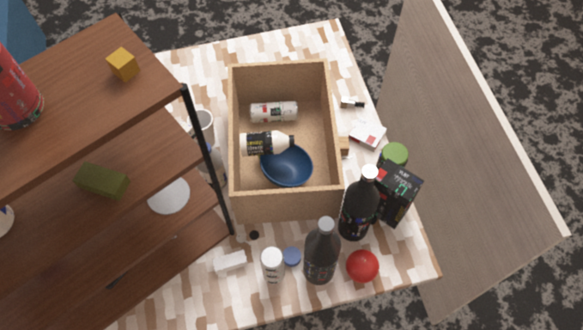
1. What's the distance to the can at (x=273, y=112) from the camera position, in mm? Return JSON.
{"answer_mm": 1284}
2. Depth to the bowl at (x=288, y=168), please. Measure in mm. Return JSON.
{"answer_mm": 1204}
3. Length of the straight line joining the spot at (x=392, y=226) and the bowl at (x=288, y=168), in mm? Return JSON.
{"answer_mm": 303}
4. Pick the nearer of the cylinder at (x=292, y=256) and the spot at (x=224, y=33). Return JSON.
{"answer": "cylinder at (x=292, y=256)"}
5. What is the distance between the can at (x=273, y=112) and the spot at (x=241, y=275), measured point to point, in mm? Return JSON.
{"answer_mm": 451}
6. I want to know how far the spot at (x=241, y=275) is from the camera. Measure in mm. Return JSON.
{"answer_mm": 1115}
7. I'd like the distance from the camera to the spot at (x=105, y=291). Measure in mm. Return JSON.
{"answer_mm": 1082}
